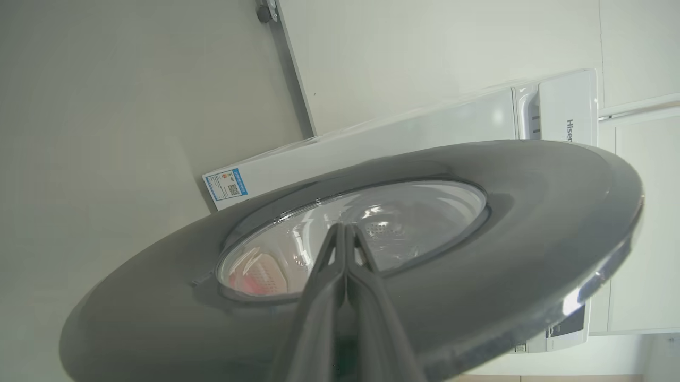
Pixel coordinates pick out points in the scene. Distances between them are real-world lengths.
Operator: Calculate the distance from the spot at pixel <59, 117> to the spot at pixel <68, 215>.
Robot: About 16.7 centimeters.
Operator: How much distance lies between the spot at pixel <74, 223> and the spot at pixel <76, 276>, point to point?
Robot: About 8.2 centimeters.
Operator: Need depth of the spot at pixel <59, 117> from the camera.
Robot: About 40.9 centimeters.
Operator: What depth does the camera see the spot at pixel <76, 276> at?
Robot: About 38.1 centimeters.
Operator: What's the depth of the spot at pixel <79, 251> in this frame?
Robot: About 39.3 centimeters.
Operator: Kindly provide the distance between the spot at pixel <54, 87> and the spot at pixel <79, 251>.
Robot: About 28.3 centimeters.
Operator: distance camera the spot at pixel <74, 223>
Robot: About 39.6 centimeters.
